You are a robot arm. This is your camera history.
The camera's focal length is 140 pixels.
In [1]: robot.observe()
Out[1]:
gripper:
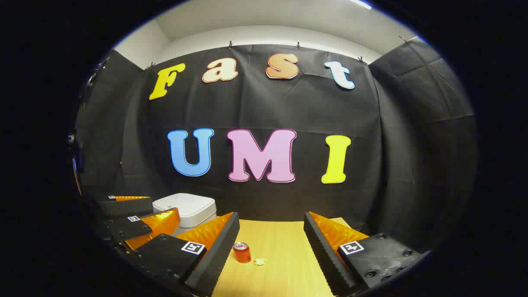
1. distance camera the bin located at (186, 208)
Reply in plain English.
The camera is 347 mm from the bin located at (186, 208).
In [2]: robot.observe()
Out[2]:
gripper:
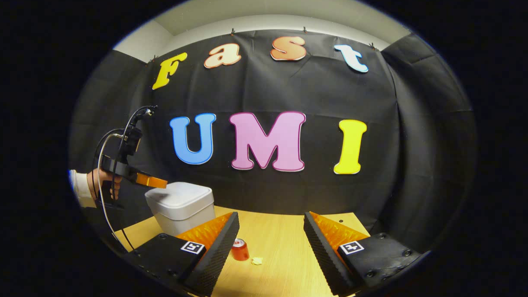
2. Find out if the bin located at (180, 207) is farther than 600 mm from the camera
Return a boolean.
False
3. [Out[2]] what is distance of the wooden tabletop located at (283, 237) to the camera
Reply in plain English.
Roughly 528 mm.
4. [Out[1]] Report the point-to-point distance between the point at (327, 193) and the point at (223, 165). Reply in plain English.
Approximately 630 mm.
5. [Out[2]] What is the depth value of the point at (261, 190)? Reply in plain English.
The point at (261, 190) sits about 690 mm away.
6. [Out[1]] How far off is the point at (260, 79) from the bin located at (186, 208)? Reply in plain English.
817 mm or so.
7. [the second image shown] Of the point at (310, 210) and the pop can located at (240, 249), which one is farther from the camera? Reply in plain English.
The point at (310, 210) is further.
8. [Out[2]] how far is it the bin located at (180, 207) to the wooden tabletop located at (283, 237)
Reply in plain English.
About 504 mm.
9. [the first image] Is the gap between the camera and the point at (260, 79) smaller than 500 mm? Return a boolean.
False
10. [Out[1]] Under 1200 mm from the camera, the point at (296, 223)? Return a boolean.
True
